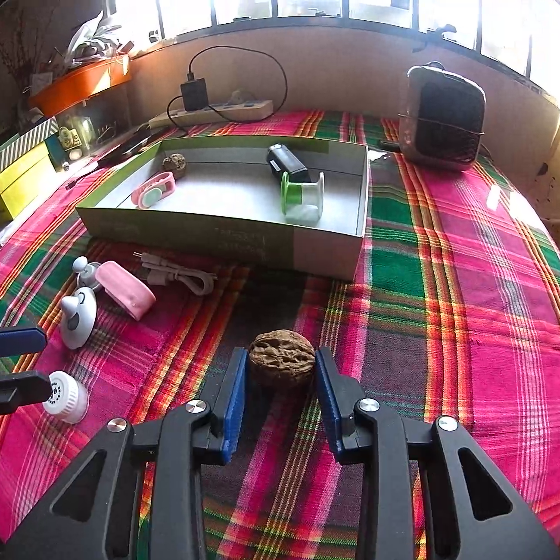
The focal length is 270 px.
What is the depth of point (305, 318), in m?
0.145
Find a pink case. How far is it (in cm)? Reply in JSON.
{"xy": [128, 290], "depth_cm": 13.6}
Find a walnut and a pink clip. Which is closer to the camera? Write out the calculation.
Walnut: pixel (281, 356), depth ~ 11.1 cm
Pink clip: pixel (164, 182), depth ~ 22.4 cm
Depths: 11.1 < 22.4
Closer: walnut
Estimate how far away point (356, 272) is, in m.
0.162
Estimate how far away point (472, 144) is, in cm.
22.7
